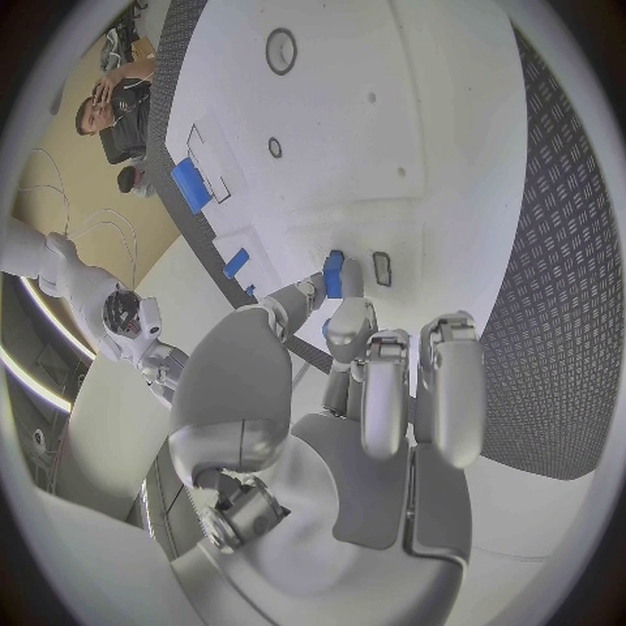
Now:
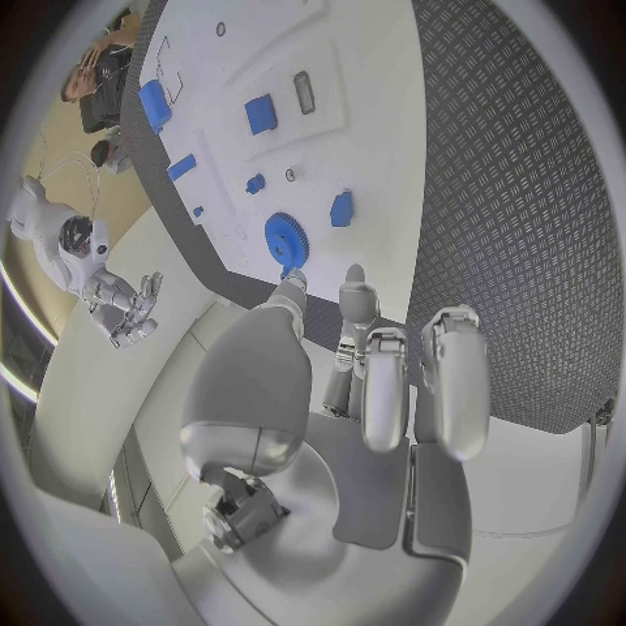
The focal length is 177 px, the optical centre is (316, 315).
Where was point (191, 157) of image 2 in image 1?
[242, 252]
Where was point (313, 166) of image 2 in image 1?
[381, 313]
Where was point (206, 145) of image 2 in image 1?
[260, 245]
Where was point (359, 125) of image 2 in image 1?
[430, 306]
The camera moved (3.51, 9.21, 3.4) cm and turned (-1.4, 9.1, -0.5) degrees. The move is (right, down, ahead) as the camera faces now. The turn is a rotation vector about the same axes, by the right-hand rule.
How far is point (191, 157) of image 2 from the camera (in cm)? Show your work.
Same point in image 1: (242, 252)
Lens distortion: too large to triangulate
Estimated depth ≈ 15.8 cm
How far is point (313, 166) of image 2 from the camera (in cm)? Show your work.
Same point in image 1: (381, 313)
Lens distortion: too large to triangulate
Estimated depth ≈ 12.4 cm
